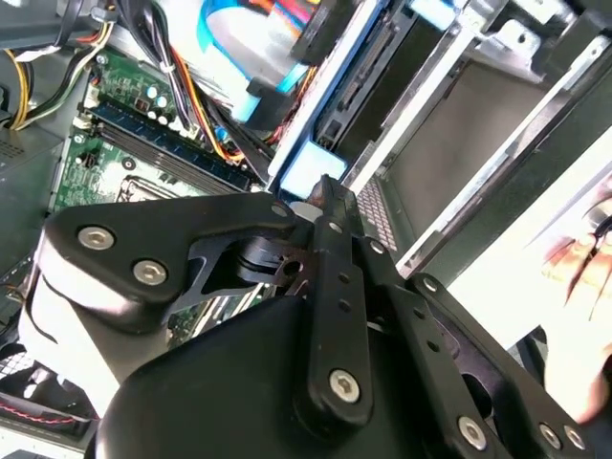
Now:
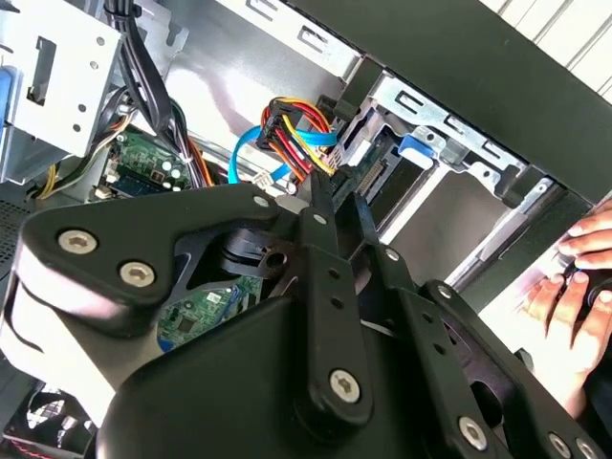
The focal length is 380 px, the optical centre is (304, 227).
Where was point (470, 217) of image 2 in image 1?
[495, 128]
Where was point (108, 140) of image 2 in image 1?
[87, 59]
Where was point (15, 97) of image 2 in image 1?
out of view
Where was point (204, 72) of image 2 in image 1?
out of view
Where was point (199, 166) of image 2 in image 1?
[183, 80]
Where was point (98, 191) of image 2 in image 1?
[75, 119]
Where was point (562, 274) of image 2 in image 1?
[594, 234]
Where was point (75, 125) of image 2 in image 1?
out of view
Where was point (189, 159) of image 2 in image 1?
[171, 68]
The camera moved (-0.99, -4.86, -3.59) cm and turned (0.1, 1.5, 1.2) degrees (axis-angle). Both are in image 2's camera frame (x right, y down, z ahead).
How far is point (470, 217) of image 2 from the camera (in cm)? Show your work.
Match in image 1: (495, 128)
Lens distortion: small
With the camera's turn undone = (495, 128) rotated by (-0.1, -1.5, -1.2) degrees = (481, 126)
Shift in y = 126 - 217 = -91 px
Pixels from centre = 126 - 227 = -101 px
Depth = (focal length * move down - pixels from centre * move ahead) / shift = (380 * (-4.86) - (-101) * (-3.59)) / (-91) = (-1846.8 - 362.59) / (-91) = -2209.39 / (-91) = 24.3 cm
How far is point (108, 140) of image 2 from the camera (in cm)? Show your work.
Match in image 1: (87, 59)
Lens distortion: small
With the camera's turn undone = (87, 59) rotated by (-0.1, -1.5, -1.2) degrees = (70, 62)
Shift in y = 62 - 140 = -78 px
Pixels from centre = 62 - 227 = -165 px
Depth = (focal length * move down - pixels from centre * move ahead) / shift = (380 * (-4.86) - (-165) * (-3.59)) / (-78) = (-1846.8 - 592.35) / (-78) = -2439.15 / (-78) = 31.3 cm
